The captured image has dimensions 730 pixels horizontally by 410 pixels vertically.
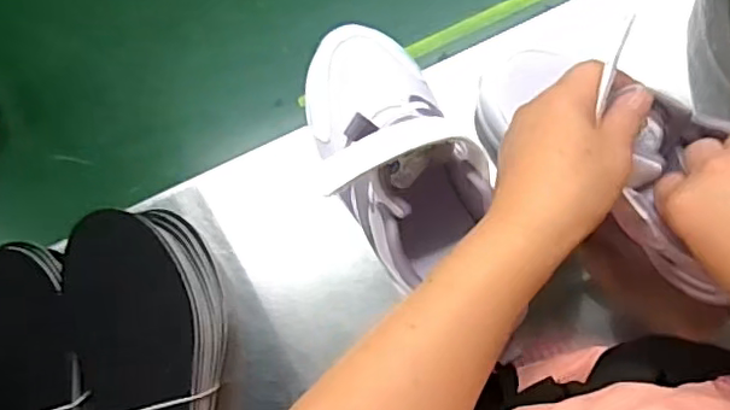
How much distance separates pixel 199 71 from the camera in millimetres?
503

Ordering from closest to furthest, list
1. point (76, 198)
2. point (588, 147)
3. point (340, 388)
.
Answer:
point (340, 388)
point (588, 147)
point (76, 198)

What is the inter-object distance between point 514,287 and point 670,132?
0.449ft

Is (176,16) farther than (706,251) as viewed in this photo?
Yes

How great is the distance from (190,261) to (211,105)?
0.13 meters

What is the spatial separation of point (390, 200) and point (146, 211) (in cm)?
17.2

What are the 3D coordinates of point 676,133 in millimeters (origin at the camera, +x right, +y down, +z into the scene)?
(164, -37, 358)

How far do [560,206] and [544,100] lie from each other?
61 mm

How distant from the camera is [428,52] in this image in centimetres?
48.2

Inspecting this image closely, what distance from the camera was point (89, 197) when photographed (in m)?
0.50

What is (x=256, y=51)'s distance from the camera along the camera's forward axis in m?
0.50

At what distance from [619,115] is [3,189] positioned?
431 mm

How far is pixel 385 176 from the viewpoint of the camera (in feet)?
1.14

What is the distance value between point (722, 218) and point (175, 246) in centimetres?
29.8

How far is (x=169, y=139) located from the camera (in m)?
0.50

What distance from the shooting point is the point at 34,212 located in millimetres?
515

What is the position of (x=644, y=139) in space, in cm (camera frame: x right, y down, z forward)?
(14.7, -3.4, 35.7)

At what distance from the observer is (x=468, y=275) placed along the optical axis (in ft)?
0.96

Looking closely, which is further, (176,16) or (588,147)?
(176,16)

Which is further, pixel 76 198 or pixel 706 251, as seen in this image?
pixel 76 198

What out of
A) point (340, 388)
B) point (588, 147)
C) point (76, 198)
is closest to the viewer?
point (340, 388)

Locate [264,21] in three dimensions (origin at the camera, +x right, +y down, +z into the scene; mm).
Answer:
(-68, -127, 501)

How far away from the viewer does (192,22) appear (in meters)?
0.51
